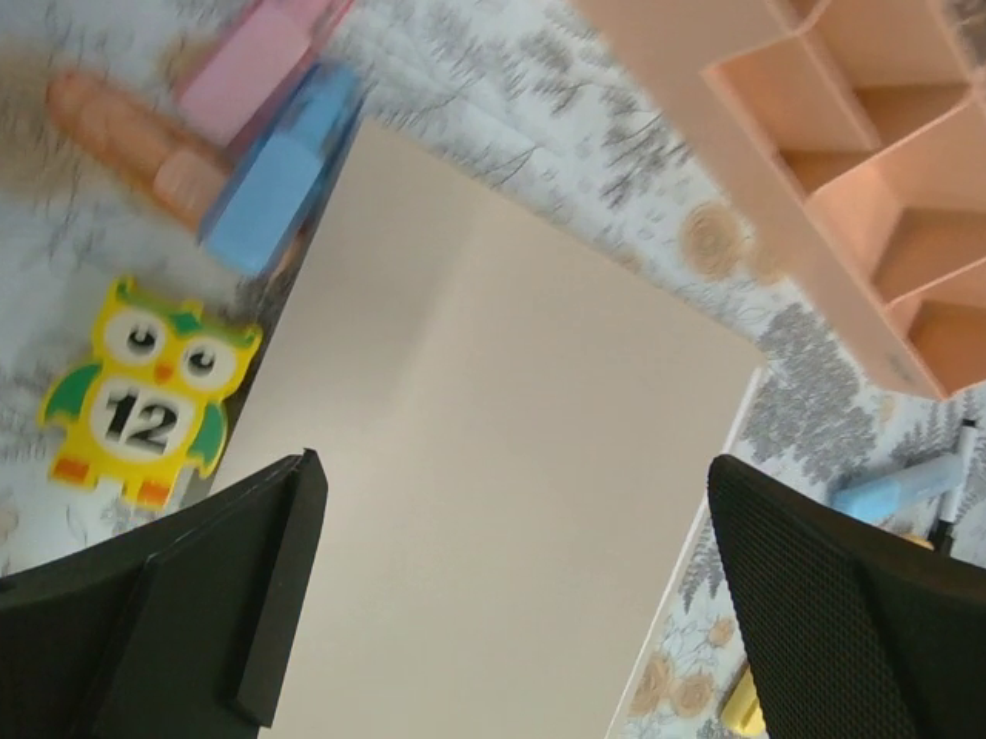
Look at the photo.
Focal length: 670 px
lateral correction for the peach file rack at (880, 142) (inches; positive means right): 6
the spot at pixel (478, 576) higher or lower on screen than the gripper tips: lower
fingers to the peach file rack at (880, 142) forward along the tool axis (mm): 177
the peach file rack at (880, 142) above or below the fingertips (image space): above
